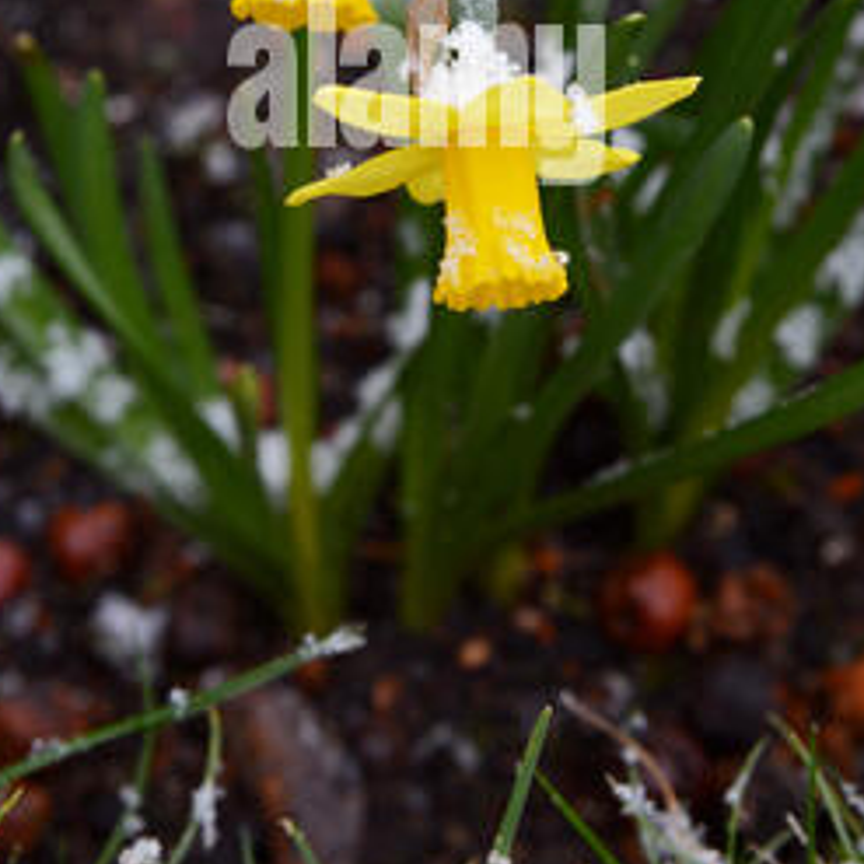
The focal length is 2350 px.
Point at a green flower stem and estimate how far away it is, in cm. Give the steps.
Location: (302, 369)
Edges: (295, 40), (309, 627)
Span in pixels = √((309 - 295)² + (627 - 40)²) = 587 px
Real span ≈ 10.7 cm
Distance = focal length × real span / span in pixels = 2350 × 10.7 / 587 = 42.8 cm
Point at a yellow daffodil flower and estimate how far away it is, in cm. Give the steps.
Location: (491, 173)
Edges: (288, 201), (694, 89)
Span in pixels = √((694 - 288)² + (201 - 89)²) = 421 px
Real span ≈ 6.2 cm
Distance = focal length × real span / span in pixels = 2350 × 6.2 / 421 = 34.6 cm
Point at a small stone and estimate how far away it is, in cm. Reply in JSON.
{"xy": [33, 722], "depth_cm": 46.9}
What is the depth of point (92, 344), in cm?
48.0
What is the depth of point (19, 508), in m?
0.521
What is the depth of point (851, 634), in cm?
48.1
